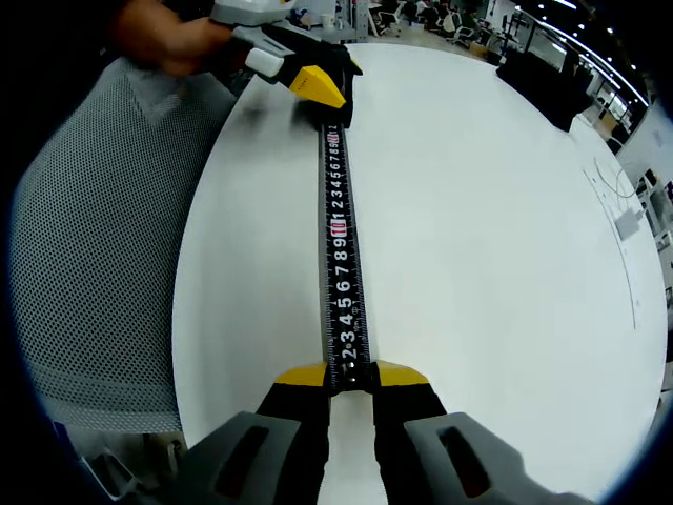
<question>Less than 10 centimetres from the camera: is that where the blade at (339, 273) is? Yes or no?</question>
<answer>No.</answer>
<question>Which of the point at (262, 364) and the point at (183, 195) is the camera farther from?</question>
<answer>The point at (183, 195).</answer>
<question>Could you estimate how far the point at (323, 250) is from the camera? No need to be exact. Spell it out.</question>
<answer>Fourteen centimetres.</answer>
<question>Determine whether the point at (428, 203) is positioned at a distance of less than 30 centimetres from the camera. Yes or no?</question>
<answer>Yes.</answer>
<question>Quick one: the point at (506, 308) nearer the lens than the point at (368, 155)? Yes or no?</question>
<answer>Yes.</answer>
